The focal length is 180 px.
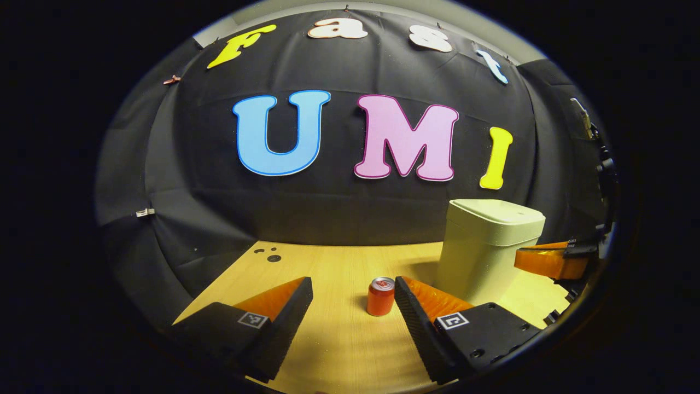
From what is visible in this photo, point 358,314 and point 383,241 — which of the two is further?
point 383,241

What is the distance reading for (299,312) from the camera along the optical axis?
106mm

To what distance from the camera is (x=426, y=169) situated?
542 mm

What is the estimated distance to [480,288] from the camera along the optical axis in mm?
228

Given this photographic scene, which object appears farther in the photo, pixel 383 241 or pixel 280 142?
pixel 383 241

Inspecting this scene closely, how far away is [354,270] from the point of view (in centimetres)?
54.3

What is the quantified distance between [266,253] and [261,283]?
0.200m

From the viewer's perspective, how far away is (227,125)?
460mm

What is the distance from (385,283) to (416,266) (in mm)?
273

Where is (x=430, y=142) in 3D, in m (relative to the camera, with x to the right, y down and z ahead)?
(0.266, -0.228, 0.507)

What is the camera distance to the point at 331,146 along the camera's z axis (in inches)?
20.58

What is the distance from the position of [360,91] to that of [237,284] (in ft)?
2.600

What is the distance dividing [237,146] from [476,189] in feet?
2.867

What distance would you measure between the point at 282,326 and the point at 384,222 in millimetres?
589

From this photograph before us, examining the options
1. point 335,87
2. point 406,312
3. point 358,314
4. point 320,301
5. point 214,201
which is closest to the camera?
point 406,312

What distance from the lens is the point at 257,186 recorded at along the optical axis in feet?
1.840

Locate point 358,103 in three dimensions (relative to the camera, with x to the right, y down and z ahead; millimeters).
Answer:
(26, -351, 468)

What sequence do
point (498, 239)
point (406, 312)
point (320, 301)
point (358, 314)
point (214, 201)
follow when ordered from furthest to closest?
point (214, 201), point (320, 301), point (358, 314), point (498, 239), point (406, 312)

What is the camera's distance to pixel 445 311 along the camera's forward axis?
0.263ft

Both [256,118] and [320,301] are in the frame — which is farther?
[256,118]

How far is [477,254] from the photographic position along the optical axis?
0.245 m

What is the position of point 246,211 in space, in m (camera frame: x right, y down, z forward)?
(-0.401, 0.040, 0.598)

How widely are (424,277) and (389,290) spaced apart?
240mm
